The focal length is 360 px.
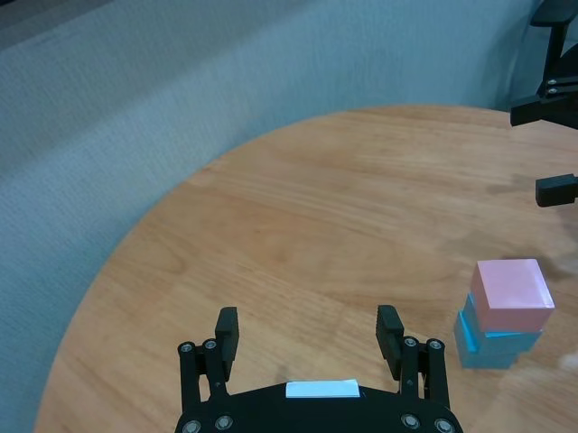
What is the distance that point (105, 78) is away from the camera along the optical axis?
0.355 metres

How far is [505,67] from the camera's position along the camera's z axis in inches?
43.48

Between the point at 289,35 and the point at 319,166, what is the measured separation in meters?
0.204

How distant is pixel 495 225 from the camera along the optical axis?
31.9cm

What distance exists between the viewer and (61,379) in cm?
31.2

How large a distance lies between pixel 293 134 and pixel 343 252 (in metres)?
0.212

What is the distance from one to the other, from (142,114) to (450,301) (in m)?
0.365

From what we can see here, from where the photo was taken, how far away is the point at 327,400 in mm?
109

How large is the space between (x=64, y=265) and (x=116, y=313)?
0.375 feet

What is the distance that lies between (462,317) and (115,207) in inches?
14.98

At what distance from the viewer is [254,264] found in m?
0.350

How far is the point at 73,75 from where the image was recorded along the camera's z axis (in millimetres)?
335

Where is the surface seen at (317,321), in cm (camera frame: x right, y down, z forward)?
(2.7, 8.5, 29.6)

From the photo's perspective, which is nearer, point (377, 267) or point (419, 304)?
point (419, 304)

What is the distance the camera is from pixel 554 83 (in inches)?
9.82

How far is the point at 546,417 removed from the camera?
0.718ft

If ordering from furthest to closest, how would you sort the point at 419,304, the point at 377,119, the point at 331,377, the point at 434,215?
the point at 377,119 > the point at 434,215 > the point at 419,304 > the point at 331,377

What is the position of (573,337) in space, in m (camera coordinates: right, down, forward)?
(0.201, 0.082, 0.245)

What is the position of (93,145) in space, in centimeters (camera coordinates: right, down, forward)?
(-20.4, -7.9, 37.5)

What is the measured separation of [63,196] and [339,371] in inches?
12.95

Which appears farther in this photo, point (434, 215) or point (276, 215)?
point (276, 215)

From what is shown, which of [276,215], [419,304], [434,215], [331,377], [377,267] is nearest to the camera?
[331,377]

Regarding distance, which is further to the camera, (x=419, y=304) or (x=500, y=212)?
(x=500, y=212)
